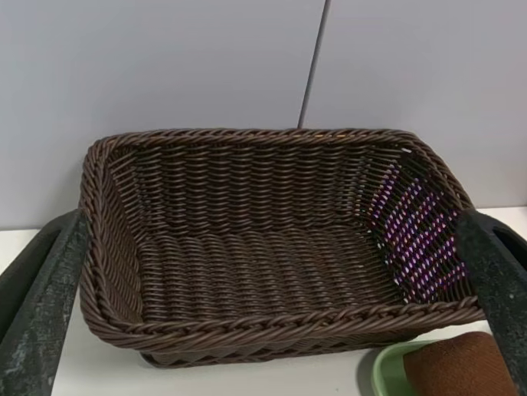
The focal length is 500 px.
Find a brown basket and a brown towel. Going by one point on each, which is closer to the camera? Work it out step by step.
Brown basket: at (272, 244), depth ≈ 47.2 cm
Brown towel: at (459, 378), depth ≈ 33.7 cm
Compare the depths: 33.7 < 47.2
Closer to the camera: brown towel
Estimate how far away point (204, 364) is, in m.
0.384
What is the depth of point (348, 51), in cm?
39.1
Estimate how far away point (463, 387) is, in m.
0.332
